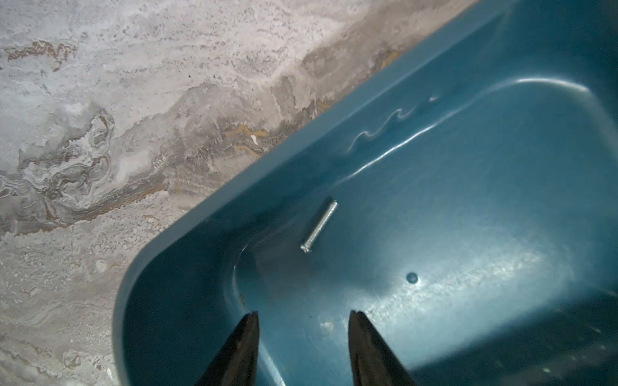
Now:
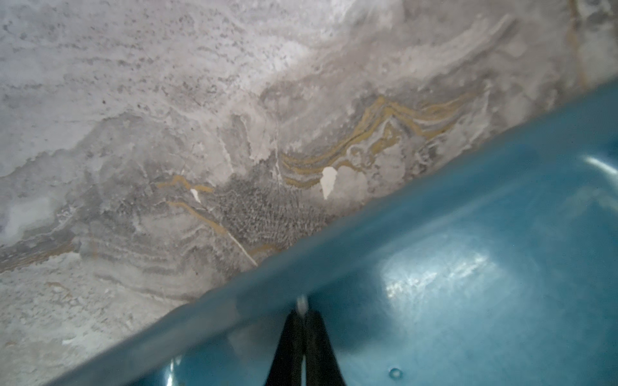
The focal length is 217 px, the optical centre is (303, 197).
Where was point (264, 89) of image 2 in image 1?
[306, 55]
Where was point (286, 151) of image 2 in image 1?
[322, 99]
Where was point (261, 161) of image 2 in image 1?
[303, 109]
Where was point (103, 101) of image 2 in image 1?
[189, 76]
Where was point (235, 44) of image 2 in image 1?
[284, 25]
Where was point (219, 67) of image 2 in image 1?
[272, 42]
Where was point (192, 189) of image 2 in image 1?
[252, 135]
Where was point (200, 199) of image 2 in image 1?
[257, 142]
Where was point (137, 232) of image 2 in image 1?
[210, 171]
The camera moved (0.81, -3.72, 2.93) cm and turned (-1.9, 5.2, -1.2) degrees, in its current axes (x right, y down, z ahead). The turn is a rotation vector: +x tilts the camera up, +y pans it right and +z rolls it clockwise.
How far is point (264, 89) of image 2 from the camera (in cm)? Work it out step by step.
Same point in image 1: (306, 55)
Lens distortion: small, but non-square pixels can throw off triangulation
Depth ≈ 9.0 cm
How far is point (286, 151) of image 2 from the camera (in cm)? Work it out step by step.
Same point in image 1: (322, 99)
Lens distortion: small, but non-square pixels can throw off triangulation
Depth ≈ 9.2 cm
